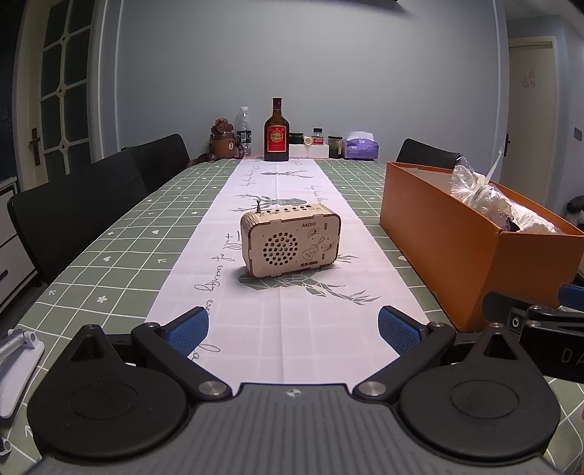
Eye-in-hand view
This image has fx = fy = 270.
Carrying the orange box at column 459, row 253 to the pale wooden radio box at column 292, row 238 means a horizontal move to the left in the frame.
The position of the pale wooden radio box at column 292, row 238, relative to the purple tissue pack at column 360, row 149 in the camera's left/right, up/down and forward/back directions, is 0.289m to the left, 0.407m down and 0.802m back.
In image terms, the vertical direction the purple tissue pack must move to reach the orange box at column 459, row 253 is down.
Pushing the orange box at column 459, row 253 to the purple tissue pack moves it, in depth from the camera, farther
